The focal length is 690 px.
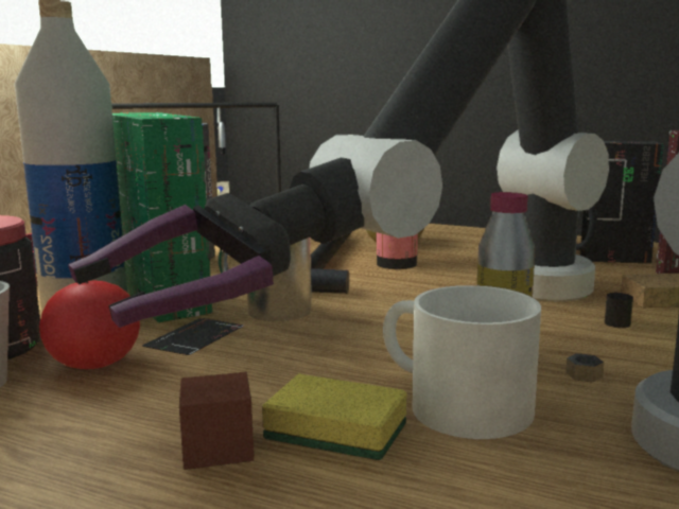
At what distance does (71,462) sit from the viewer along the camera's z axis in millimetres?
443

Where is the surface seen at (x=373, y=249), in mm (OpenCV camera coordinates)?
(51, -7, 1003)

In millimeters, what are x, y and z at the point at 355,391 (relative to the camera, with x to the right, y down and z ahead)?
(12, 95, 475)

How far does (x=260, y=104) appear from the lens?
1.092m

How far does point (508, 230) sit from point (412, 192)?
9.1cm

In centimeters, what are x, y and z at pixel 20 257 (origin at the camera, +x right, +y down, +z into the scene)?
(-27.2, 0.2, 60.6)

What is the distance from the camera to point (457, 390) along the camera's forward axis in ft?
1.494

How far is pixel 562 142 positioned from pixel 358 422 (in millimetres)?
428

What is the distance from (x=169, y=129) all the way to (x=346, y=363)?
0.922 feet

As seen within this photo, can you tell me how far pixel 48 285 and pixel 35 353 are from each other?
0.117 meters

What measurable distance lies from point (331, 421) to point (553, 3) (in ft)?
1.558

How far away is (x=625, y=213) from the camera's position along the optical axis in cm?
89.9

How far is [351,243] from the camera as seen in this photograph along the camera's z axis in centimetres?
104.5

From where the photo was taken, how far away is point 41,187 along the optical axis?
2.286ft

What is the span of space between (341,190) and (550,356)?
0.774 ft

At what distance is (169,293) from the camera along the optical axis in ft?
1.547

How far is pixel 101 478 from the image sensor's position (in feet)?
1.392

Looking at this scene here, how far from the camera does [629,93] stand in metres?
1.077
